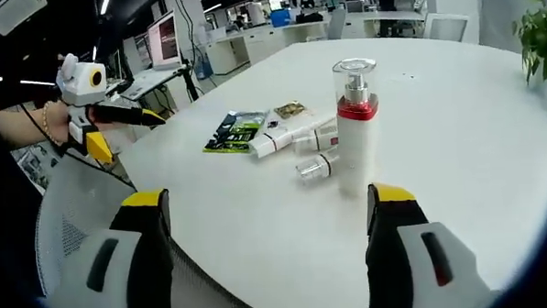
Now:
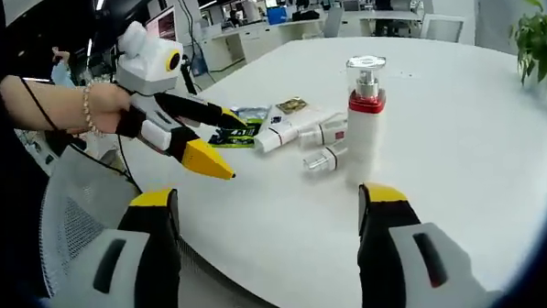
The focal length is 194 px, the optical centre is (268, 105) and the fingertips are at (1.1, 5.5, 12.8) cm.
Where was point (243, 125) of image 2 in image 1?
[240, 130]
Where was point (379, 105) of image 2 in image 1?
[370, 111]
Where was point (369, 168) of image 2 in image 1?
[363, 175]
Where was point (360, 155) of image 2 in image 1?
[352, 162]
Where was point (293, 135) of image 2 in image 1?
[288, 140]
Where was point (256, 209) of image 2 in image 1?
[249, 215]
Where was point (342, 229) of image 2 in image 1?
[336, 236]
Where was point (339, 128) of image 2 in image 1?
[334, 134]
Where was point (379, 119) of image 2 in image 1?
[371, 125]
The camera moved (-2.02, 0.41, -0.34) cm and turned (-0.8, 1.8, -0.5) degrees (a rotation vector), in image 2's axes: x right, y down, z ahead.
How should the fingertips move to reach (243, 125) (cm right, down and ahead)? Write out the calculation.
In image 1: (240, 130)
Lens distortion: small
Corrected for the turn = (240, 130) rotated by (0.8, -1.8, 0.5) degrees = (234, 127)
Disparity in x = 234 - 243 = -9 px, too small to triangulate
Depth by eye ~ 29.1 cm
Right of the camera = (x - centre x) * depth / focal length = (243 - 268) * 29.1 / 194 = -3.8 cm
Down from the camera = (y - centre y) * depth / focal length = (125 - 105) * 29.1 / 194 = 3.0 cm
Offset = (right, down, depth) - fingertips = (-3.8, 3.0, 29.1) - (1.1, 5.5, 12.8) = (-4.9, -2.5, 16.3) cm
Between the fingers? no
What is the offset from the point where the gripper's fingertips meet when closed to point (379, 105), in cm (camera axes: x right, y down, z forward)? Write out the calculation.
In image 1: (370, 111)
Lens distortion: too large to triangulate
Depth by eye ~ 16.7 cm
Right of the camera ~ 10.9 cm
Down from the camera ~ 0.1 cm
Offset = (right, down, depth) - fingertips = (10.9, 0.1, 16.7) - (1.1, 5.5, 12.8) = (9.8, -5.4, 3.9) cm
Between the fingers? no
